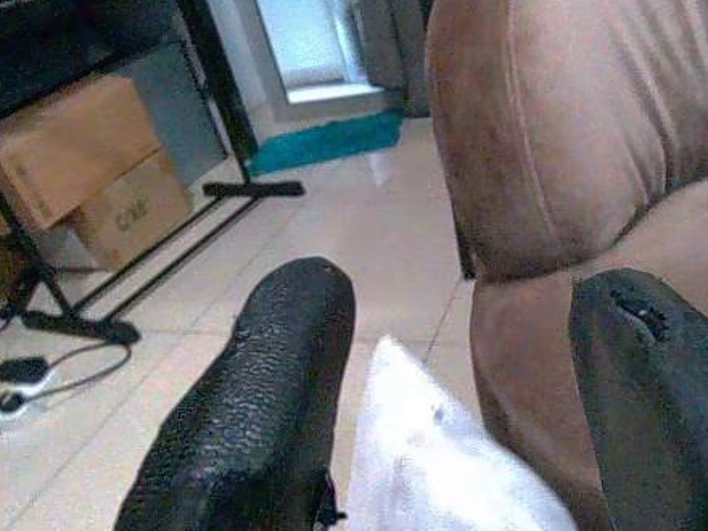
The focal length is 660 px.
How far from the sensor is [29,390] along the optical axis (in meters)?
1.292

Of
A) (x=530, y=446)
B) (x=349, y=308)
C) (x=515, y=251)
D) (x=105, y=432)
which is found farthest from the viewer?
(x=105, y=432)

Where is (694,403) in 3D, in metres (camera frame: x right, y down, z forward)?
(0.034, 0.014, 0.063)

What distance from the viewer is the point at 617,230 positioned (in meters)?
0.614

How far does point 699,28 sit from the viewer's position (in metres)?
0.624

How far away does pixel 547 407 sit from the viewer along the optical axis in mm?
494

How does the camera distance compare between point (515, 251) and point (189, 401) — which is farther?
point (515, 251)

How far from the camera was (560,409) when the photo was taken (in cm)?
48.4

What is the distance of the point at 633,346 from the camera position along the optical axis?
0.075m

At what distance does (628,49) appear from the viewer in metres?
0.600

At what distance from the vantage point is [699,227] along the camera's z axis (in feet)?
1.904

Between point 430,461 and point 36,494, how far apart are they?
2.896 ft

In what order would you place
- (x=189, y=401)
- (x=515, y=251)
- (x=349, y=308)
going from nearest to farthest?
(x=189, y=401) → (x=349, y=308) → (x=515, y=251)

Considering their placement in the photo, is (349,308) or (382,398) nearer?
(349,308)

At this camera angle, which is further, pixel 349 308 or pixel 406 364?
pixel 406 364

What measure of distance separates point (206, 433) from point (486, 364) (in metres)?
0.529

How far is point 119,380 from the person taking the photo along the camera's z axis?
4.306 ft

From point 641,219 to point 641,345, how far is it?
629 mm

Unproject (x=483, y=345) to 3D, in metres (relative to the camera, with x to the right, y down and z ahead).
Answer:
(0.118, 0.072, 0.588)

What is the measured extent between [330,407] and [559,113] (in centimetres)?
52.0

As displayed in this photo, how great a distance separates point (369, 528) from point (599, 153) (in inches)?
14.83

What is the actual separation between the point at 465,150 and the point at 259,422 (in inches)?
20.45

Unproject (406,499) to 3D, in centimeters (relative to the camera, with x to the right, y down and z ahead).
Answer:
(3.8, 16.8, 47.1)
